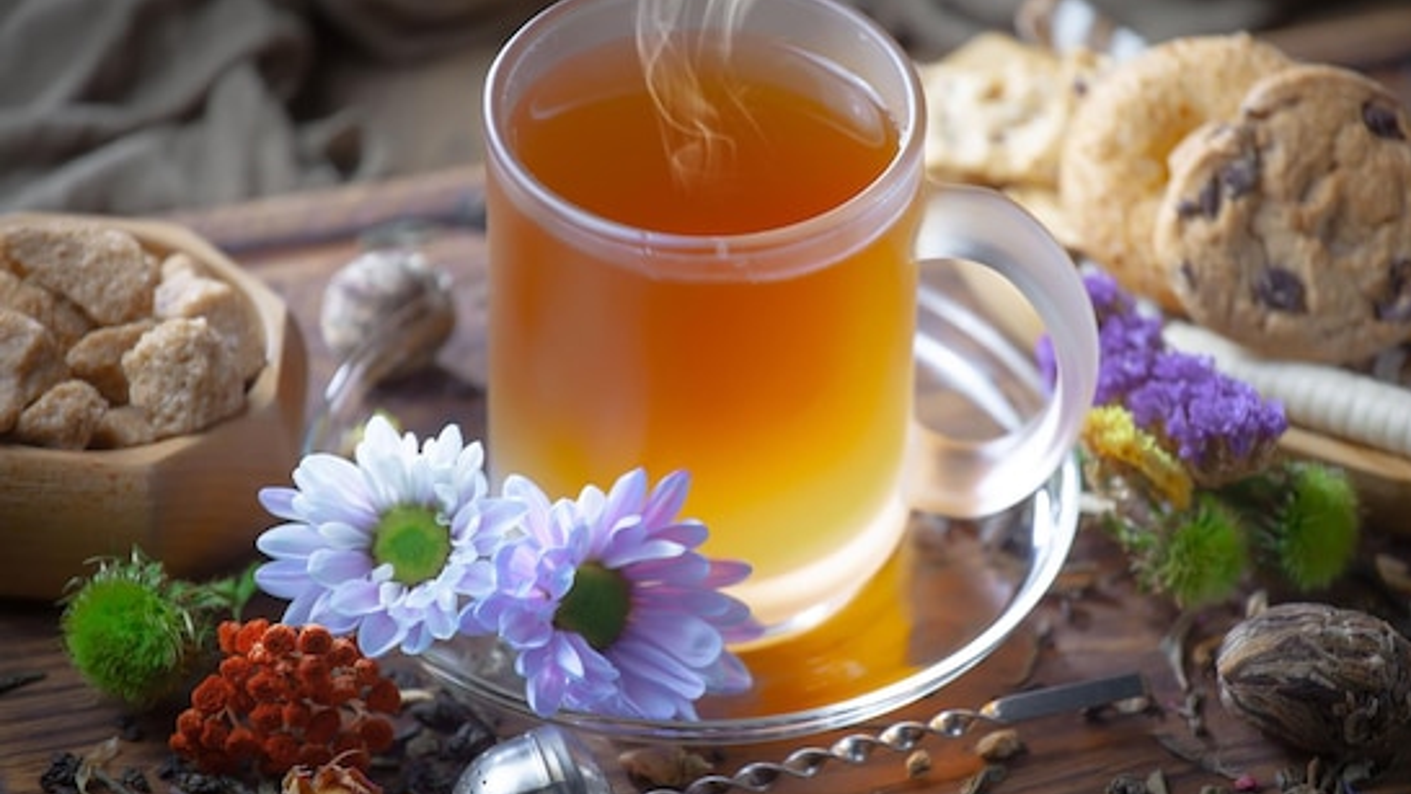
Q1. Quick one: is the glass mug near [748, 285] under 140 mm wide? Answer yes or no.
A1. yes

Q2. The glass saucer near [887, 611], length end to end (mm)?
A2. 153 mm

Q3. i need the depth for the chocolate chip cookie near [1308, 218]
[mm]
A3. 702 mm

